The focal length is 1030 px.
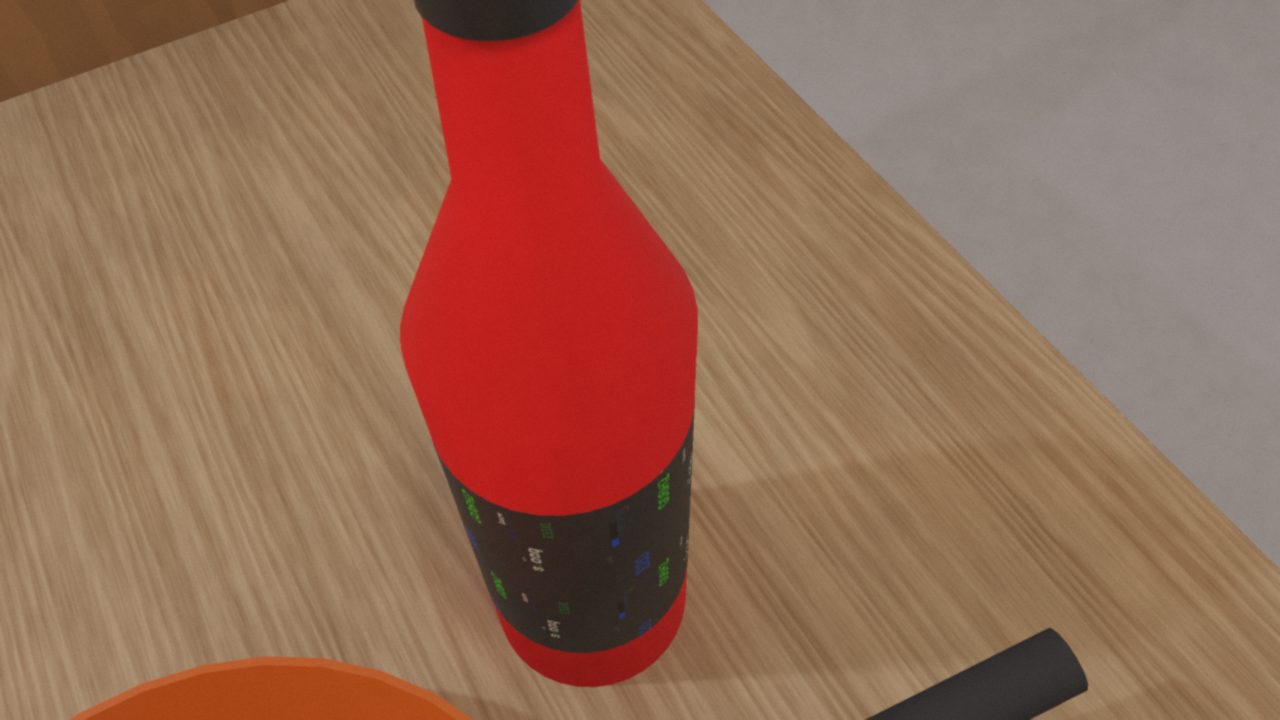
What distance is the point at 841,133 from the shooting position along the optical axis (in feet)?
5.226

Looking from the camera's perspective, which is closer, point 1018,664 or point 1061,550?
point 1018,664

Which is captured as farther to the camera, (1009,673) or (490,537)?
(1009,673)

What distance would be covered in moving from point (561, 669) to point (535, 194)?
0.756 feet

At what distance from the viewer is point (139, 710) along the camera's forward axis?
1.163 ft

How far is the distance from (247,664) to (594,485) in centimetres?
17.4

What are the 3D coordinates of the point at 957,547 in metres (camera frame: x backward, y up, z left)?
(-0.425, -0.077, -0.131)

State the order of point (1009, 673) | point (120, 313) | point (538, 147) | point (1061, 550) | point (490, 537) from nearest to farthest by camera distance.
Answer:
point (538, 147) < point (490, 537) < point (1009, 673) < point (1061, 550) < point (120, 313)

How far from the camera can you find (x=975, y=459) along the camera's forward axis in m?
0.448

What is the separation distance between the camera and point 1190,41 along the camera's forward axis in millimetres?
1698

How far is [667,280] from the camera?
24.6 centimetres

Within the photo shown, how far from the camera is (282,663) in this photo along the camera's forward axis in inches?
14.06

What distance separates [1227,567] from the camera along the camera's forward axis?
1.370 ft

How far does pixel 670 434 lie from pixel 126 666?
269 millimetres

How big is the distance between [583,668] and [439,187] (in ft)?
0.912

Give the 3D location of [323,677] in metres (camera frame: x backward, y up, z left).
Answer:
(-0.358, -0.110, 0.110)

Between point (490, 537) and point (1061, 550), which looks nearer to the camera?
point (490, 537)

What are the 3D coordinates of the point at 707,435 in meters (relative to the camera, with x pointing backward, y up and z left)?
(-0.457, -0.033, -0.030)

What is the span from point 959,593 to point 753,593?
82 millimetres

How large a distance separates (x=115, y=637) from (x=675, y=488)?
0.257m

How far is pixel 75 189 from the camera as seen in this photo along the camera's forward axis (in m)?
0.550

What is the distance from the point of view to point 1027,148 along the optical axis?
61.68 inches

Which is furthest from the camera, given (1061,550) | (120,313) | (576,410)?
(120,313)
